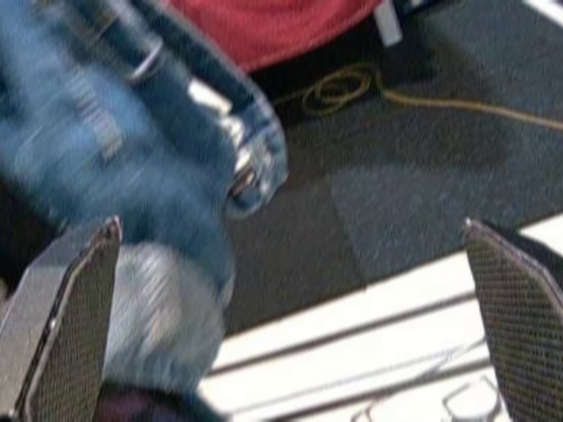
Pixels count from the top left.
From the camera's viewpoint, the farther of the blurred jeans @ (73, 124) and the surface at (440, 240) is the surface at (440, 240).
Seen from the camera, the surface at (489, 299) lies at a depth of 10.9 centimetres.
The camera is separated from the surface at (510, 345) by 10.1 centimetres.
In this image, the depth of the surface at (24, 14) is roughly 23.0 centimetres.
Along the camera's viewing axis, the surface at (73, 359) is 8.3 centimetres out.
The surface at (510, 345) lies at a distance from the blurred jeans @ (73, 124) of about 18.0 centimetres.
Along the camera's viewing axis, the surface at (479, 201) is 109.1 centimetres out.
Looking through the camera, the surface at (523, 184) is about 108.3 centimetres away.
